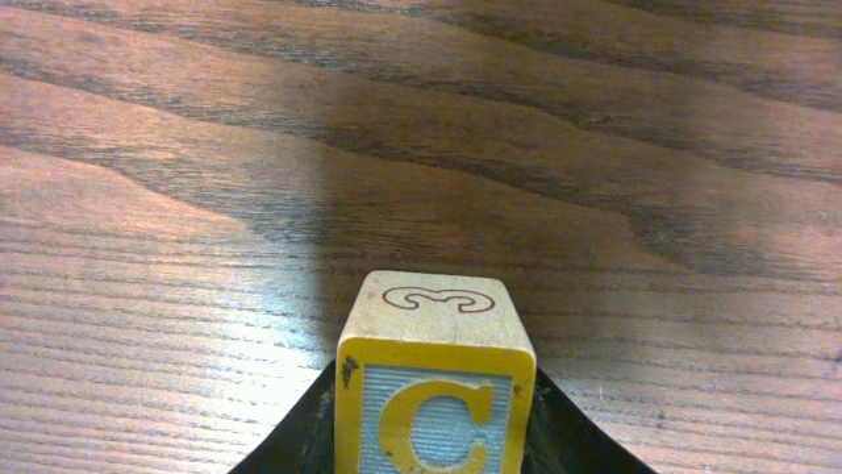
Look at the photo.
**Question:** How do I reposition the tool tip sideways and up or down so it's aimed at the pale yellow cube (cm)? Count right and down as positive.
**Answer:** (0.4, -2.6)

